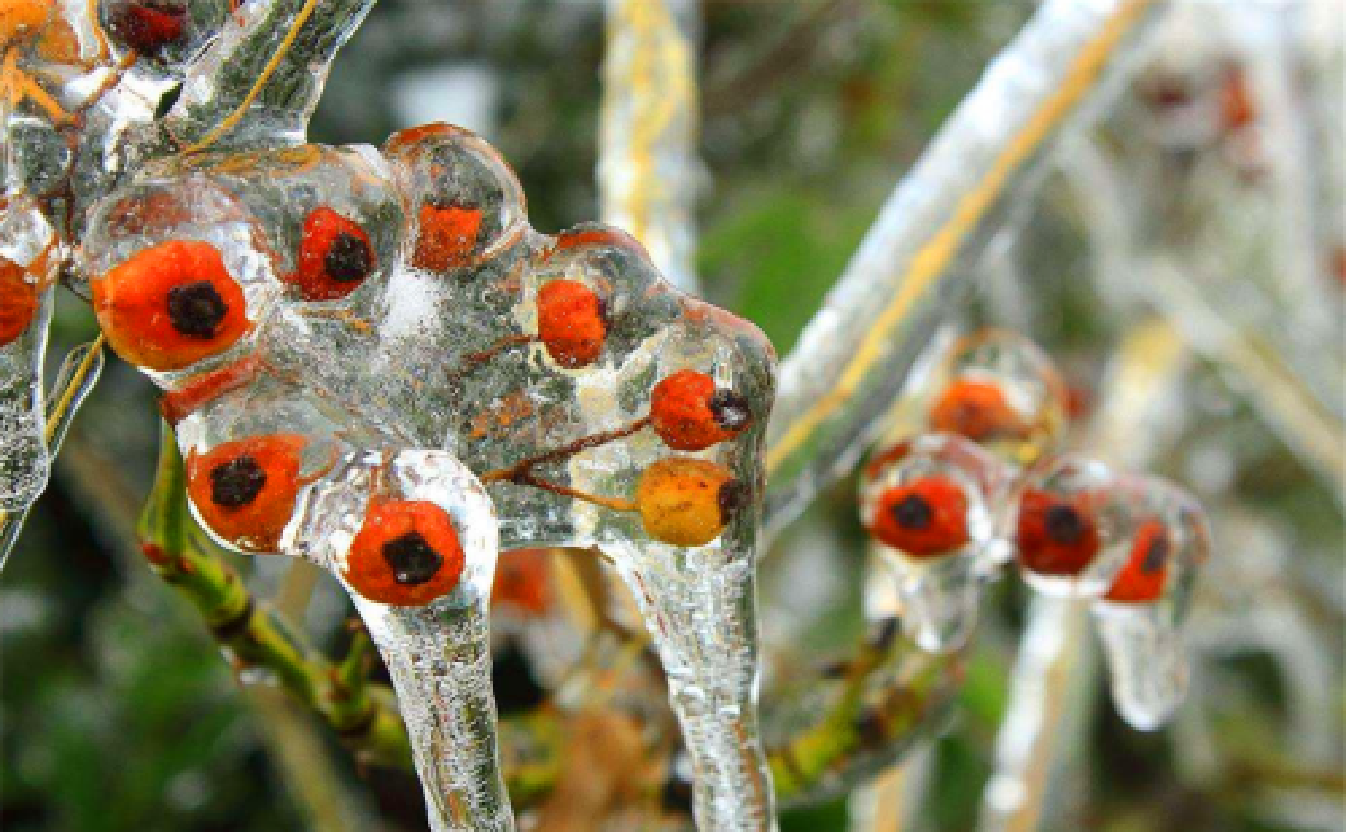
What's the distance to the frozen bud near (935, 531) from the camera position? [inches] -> 7.2 in.
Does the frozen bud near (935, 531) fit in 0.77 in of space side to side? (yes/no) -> Yes
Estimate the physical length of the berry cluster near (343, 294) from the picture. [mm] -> Roughly 39 mm.
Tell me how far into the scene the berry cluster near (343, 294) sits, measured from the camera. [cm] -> 14.1 cm, roughly.
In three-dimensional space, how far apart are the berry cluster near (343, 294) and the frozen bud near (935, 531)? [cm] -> I get 6.0 cm.
